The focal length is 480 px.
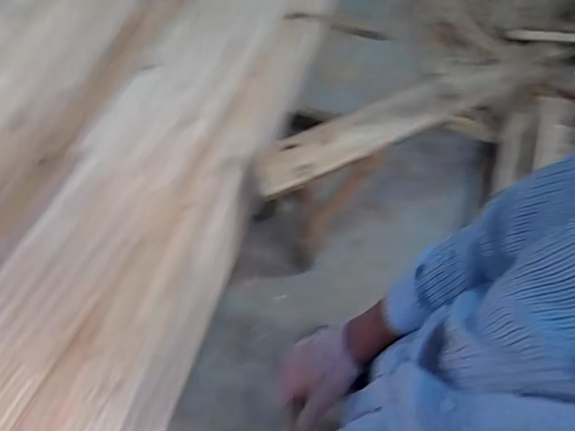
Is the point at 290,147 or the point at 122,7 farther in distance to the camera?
the point at 122,7

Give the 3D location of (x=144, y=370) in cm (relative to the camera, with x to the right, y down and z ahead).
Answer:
(-35.5, 38.5, 118.9)

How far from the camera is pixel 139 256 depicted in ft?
3.798

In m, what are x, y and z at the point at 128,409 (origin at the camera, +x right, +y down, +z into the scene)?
(-0.380, 0.463, 1.142)

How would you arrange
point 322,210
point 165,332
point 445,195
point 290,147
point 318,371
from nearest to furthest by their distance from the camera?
1. point 318,371
2. point 165,332
3. point 290,147
4. point 322,210
5. point 445,195

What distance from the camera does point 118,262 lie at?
1113mm

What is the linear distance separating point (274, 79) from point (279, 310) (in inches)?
30.65

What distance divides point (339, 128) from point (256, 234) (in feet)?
1.672

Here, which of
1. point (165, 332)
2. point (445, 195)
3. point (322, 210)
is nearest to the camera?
point (165, 332)

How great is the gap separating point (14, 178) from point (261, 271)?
789 millimetres

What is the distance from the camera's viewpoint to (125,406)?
1.136 meters

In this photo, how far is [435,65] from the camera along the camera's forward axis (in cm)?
195.9

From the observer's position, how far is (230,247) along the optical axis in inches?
52.82

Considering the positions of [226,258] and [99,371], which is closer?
[99,371]

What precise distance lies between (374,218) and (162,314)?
32.21 inches

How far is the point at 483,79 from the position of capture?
1.481 meters

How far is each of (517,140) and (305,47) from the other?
824mm

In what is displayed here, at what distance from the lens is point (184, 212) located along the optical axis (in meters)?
1.219

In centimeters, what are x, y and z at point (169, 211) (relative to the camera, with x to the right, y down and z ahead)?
(-29.1, -1.0, 118.3)

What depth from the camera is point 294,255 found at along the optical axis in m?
1.647

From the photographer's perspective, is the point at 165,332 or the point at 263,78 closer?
the point at 165,332

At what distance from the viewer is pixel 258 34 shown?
1413 mm

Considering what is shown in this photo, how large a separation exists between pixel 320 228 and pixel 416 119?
469 millimetres
